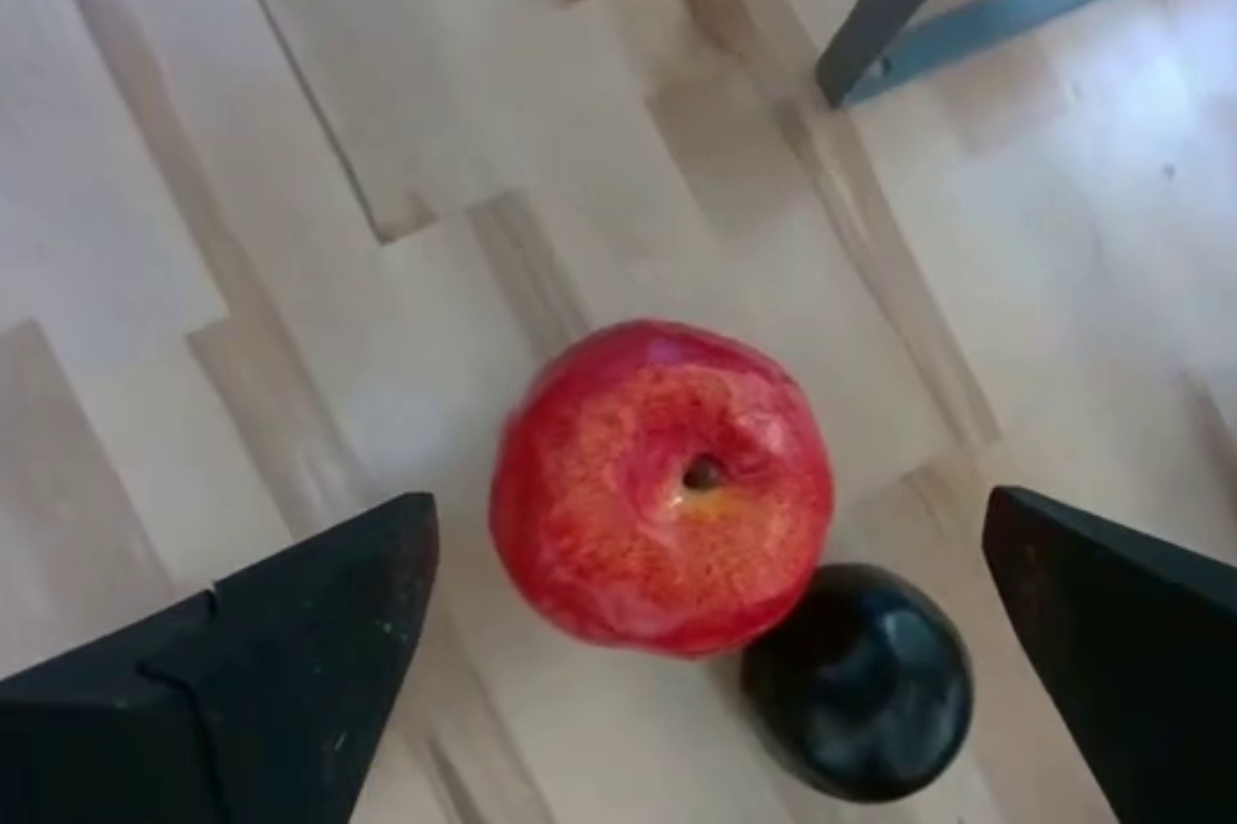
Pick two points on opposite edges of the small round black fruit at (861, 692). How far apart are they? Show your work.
Real span ≈ 5.5 cm
Opposite edges: (791, 772), (937, 607)
Span in pixels = sqrt((937 - 791)^2 + (772 - 607)^2) = 220 px
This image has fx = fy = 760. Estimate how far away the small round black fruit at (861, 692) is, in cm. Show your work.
Depth = focal length * real span / span in pixels = 760 * 5.5 / 220 = 19.0 cm
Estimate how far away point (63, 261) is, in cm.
19.9
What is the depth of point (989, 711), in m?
0.229
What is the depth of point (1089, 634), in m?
0.086
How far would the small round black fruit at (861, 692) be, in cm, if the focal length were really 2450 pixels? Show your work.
Depth = focal length * real span / span in pixels = 2450 * 5.5 / 220 = 61.2 cm
